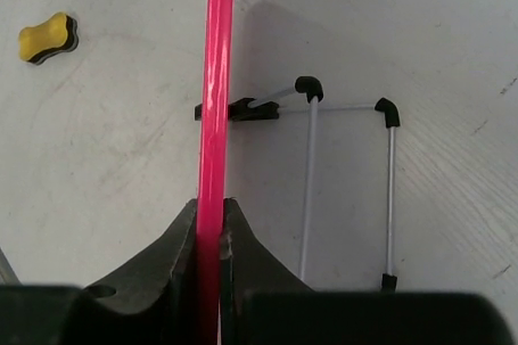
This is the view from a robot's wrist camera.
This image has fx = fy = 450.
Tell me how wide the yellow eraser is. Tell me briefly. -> Around 36 mm, I'd say.
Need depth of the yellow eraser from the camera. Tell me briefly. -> Approximately 483 mm.
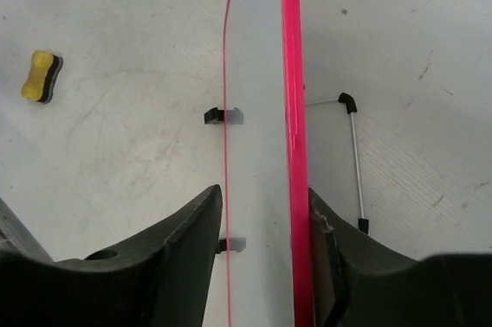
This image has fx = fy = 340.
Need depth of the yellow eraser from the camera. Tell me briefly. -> Approximately 473 mm.
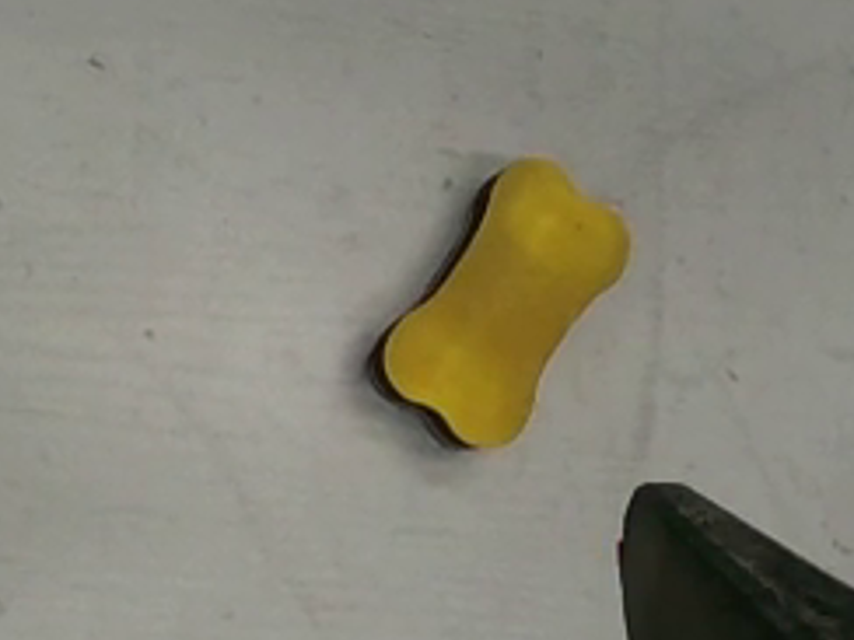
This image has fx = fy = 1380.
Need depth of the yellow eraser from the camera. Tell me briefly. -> Approximately 332 mm.
